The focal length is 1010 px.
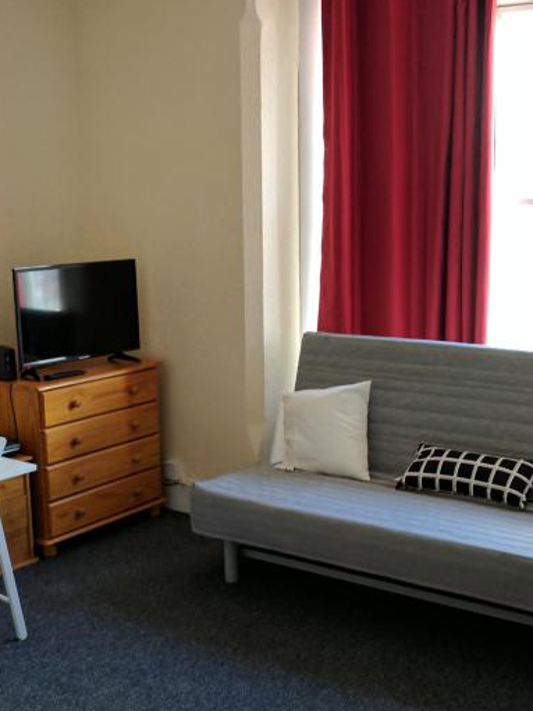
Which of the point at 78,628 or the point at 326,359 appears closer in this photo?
the point at 78,628

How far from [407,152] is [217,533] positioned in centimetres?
179

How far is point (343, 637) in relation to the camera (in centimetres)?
337

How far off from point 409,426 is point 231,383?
906 mm

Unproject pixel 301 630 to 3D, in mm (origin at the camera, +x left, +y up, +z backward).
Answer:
(-120, -946, -3427)

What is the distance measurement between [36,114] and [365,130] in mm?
1467

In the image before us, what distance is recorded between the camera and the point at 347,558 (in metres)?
3.39

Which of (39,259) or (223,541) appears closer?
(223,541)

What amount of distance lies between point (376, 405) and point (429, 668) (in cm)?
121

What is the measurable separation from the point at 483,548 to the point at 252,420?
157 centimetres

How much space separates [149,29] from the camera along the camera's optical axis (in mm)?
4507

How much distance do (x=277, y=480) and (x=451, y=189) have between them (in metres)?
1.40

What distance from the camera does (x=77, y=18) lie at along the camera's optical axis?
4722 millimetres

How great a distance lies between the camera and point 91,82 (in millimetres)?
4737

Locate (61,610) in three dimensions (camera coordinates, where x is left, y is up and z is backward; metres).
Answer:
(0.74, -0.92, -3.66)

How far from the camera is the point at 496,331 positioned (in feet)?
14.1

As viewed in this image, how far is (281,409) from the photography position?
14.0 ft

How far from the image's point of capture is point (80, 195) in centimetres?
485

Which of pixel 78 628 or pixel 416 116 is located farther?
pixel 416 116

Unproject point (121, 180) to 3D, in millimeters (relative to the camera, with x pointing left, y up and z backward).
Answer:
(658, 797, -4701)

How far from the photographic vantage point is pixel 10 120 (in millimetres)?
4491
